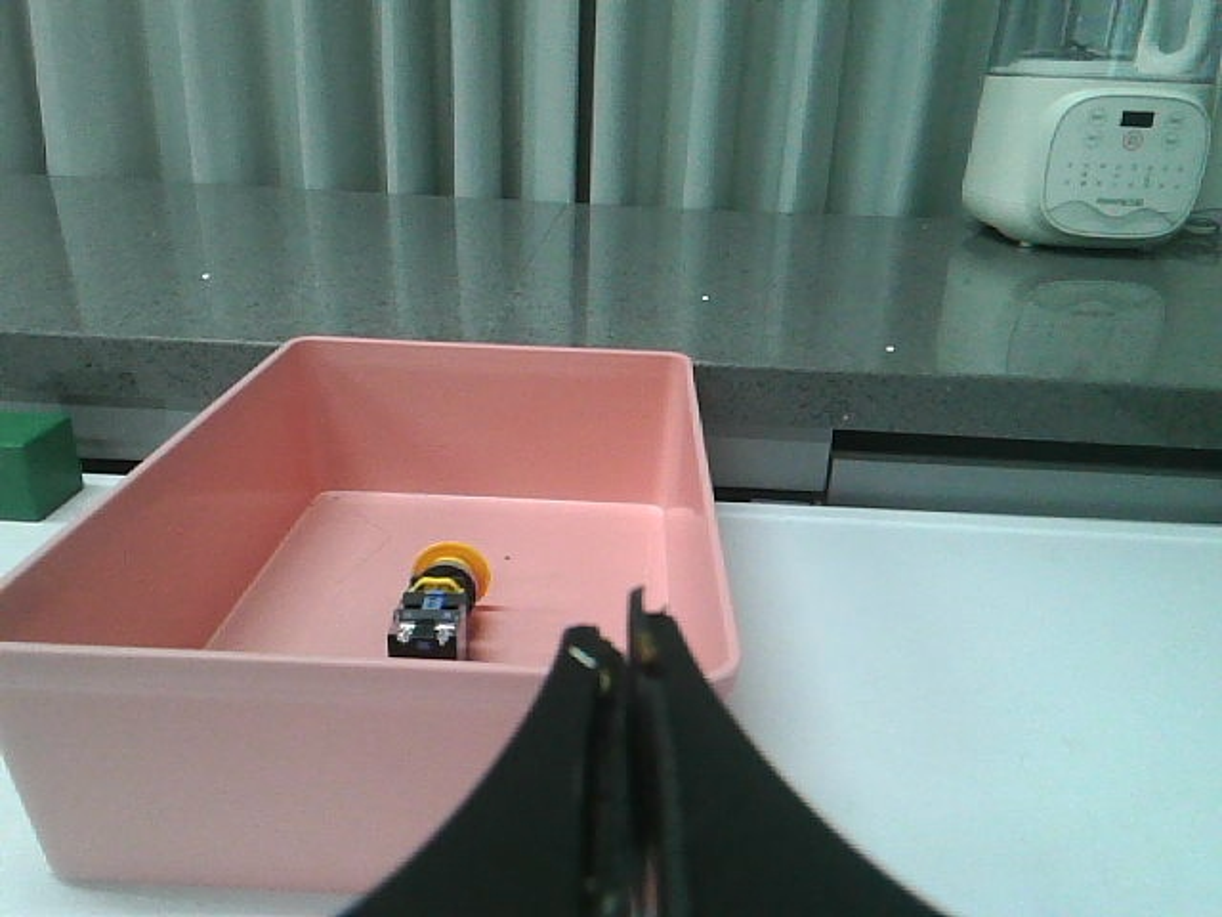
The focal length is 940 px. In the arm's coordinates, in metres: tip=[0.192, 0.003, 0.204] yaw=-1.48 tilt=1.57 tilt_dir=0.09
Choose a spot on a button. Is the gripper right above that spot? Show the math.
Button: pixel (436, 600)
Where the gripper would land: below the image
Offset right in the image ≈ -0.080 m
Offset up in the image ≈ 0.268 m
Image right, in the arm's axes = (cos(yaw), sin(yaw)) = (cos(-1.48), sin(-1.48)) = (0.091, -0.996)
Image up, in the arm's axes = (-sin(yaw), cos(yaw)) = (0.996, 0.091)
Move = offset right × image right + offset up × image up = -0.080 × (0.091, -0.996) + 0.268 × (0.996, 0.091) = (0.260, 0.104) m
Target = tip + move = (0.192, 0.003) + (0.260, 0.104) = (0.452, 0.107) m
Length of the move = √(0.260² + 0.104²) = 0.280 m
Lined up (within 0.02 m)? 0.280 ≥ 0.02, so no
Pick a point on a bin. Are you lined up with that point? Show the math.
Bin: pixel (382, 767)
Where the gripper would land: below the image
Offset right in the image ≈ -0.072 m
Offset up in the image ≈ 0.141 m
Image right, in the arm's axes = (cos(yaw), sin(yaw)) = (cos(-1.48), sin(-1.48)) = (0.091, -0.996)
Image up, in the arm's axes = (-sin(yaw), cos(yaw)) = (0.996, 0.091)
Move = offset right × image right + offset up × image up = -0.072 × (0.091, -0.996) + 0.141 × (0.996, 0.091) = (0.134, 0.085) m
Target = tip + move = (0.192, 0.003) + (0.134, 0.085) = (0.326, 0.088) m
Length of the move = √(0.134² + 0.085²) = 0.159 m
Lined up (within 0.02 m)? 0.159 ≥ 0.02, so no
